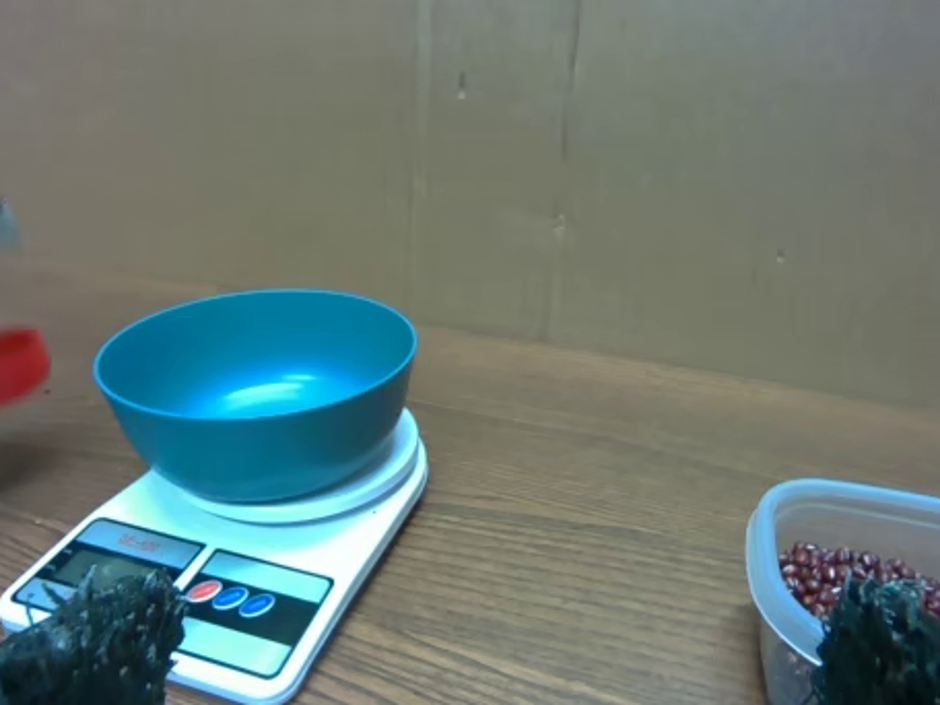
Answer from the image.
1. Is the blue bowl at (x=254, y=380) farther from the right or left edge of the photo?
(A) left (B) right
B
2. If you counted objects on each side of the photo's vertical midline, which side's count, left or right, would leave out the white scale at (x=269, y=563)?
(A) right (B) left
A
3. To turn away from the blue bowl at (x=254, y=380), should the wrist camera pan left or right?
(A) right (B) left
A
